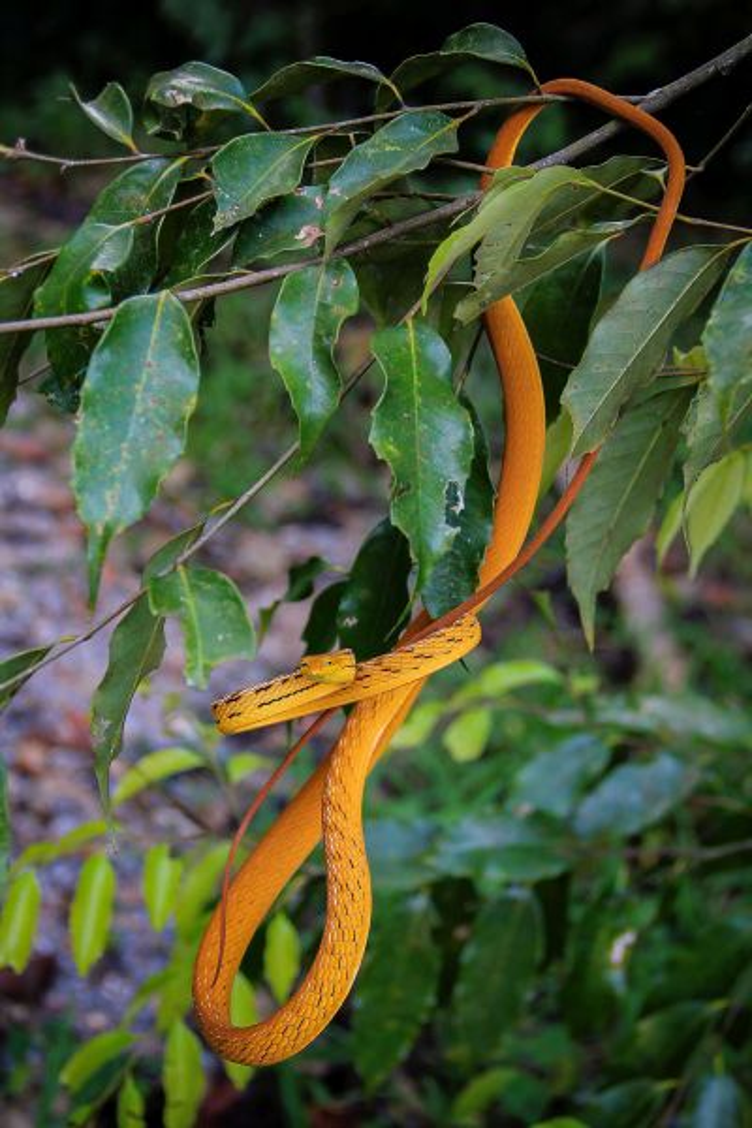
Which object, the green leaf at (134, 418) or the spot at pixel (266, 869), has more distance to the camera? the spot at pixel (266, 869)
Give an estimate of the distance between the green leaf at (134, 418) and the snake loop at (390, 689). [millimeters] 136 mm
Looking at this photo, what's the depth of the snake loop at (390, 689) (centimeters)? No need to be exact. 72 cm
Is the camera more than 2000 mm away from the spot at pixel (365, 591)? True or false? false
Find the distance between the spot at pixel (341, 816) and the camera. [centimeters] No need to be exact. 72 cm
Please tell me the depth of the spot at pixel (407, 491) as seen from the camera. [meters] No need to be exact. 0.68 m
